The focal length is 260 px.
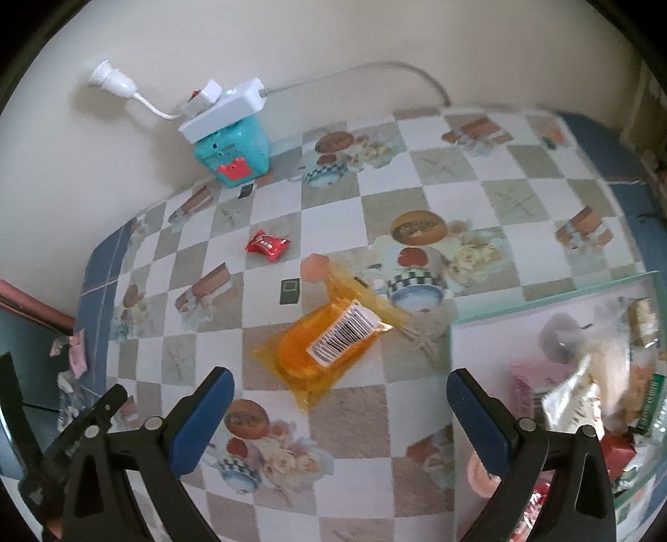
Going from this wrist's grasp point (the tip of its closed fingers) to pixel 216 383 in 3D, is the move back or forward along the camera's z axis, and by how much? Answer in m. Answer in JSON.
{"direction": "back", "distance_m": 0.041}

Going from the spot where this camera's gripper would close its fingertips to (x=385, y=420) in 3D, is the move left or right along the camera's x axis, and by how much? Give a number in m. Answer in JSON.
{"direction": "right", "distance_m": 0.036}

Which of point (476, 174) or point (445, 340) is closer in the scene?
point (445, 340)

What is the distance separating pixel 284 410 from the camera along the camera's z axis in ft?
0.67

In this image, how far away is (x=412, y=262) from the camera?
217 mm

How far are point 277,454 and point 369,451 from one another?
0.08 metres

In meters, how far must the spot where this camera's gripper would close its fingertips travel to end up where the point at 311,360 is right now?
0.05

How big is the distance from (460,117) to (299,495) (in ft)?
1.54

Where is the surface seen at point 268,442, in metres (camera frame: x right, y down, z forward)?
(-0.062, 0.134, 0.197)

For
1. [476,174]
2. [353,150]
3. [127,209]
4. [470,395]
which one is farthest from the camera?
[127,209]

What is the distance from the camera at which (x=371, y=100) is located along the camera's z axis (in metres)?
0.28

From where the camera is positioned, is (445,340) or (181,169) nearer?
(445,340)

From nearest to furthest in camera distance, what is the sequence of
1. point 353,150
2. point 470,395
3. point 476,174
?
1. point 470,395
2. point 476,174
3. point 353,150

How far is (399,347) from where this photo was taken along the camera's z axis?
7.78 inches

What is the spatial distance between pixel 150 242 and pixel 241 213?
20.9 centimetres

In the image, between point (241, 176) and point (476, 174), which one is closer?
point (476, 174)

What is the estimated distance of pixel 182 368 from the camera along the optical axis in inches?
9.72

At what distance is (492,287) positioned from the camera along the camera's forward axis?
0.19 m

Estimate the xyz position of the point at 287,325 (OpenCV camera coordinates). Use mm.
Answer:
(-46, 29, 229)

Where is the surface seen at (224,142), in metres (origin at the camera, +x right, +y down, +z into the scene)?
(-0.133, -0.177, 0.242)

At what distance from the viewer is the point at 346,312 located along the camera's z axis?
0.17m

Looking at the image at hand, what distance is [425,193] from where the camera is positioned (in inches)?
9.36

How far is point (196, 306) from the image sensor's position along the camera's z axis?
0.881ft

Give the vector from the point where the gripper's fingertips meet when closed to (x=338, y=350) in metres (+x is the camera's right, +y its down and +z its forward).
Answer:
(-0.001, 0.003, 0.045)

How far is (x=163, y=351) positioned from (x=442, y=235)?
34.2 cm

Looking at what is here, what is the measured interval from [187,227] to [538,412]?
452mm

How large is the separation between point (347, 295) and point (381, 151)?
0.665ft
